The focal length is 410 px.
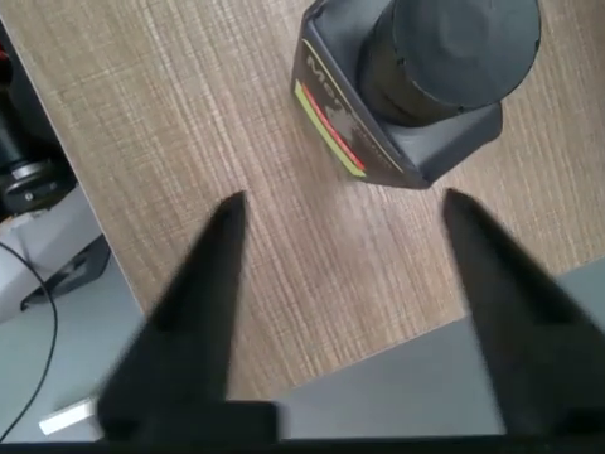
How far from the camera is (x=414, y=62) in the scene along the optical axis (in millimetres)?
96

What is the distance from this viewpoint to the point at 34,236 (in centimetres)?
70.6

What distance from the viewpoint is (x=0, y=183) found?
726mm

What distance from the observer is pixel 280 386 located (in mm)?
246

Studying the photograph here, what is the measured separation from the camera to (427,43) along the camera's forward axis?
0.095m

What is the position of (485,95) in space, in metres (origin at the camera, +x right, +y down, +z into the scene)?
(0.045, -0.032, 0.098)

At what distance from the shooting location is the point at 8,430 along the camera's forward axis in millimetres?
939

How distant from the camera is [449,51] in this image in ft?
0.313

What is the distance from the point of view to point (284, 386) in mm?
246

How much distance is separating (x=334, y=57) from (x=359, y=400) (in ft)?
3.095

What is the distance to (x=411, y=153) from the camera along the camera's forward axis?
0.133 meters

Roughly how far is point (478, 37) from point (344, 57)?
0.045m

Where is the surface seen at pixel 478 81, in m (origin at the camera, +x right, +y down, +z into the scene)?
(0.042, -0.035, 0.098)

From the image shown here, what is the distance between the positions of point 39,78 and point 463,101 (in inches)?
7.93

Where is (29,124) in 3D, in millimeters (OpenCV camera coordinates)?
(-455, -172, 687)
